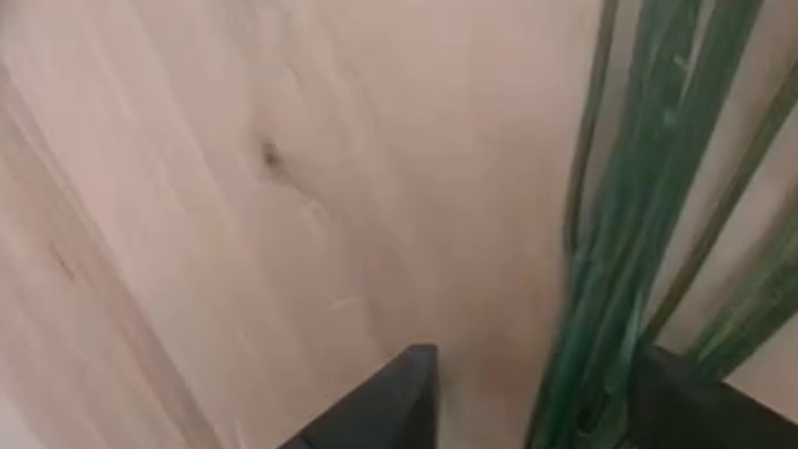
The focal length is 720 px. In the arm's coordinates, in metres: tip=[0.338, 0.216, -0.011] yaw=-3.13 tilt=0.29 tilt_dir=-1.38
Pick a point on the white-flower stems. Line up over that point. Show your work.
White-flower stems: pixel (651, 200)
Where the gripper would land: (539, 382)
Error right in the picture: about 0.014 m
Error up in the picture: about 0.027 m
Picture right, in the arm's axes = (cos(yaw), sin(yaw)) = (cos(-3.13), sin(-3.13)) = (-1.000, -0.012)
Picture up, in the arm's axes = (-sin(yaw), cos(yaw)) = (0.012, -1.000)
Move = error right * picture right + error up * picture up = 0.014 * (-1.000, -0.012) + 0.027 * (0.012, -1.000) = (-0.014, -0.027) m
New position = tip + move = (0.338, 0.216) + (-0.014, -0.027) = (0.324, 0.189) m
Distance to move = sqrt((-0.014)^2 + (-0.027)^2) = 0.030 m
Already lined up (within 0.02 m)? 0.030 >= 0.02, so no
